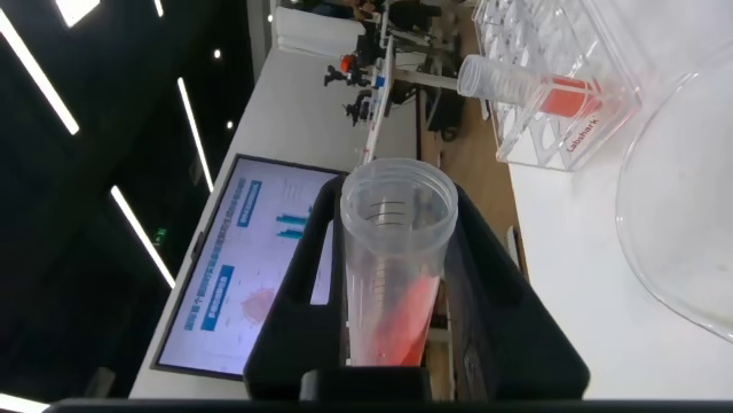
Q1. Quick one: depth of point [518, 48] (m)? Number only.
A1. 0.37

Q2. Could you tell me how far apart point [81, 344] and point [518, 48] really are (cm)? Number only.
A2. 484

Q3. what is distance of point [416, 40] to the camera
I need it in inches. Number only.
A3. 146

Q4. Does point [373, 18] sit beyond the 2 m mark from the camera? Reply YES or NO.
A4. YES

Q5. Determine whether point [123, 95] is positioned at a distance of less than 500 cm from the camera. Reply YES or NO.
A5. YES

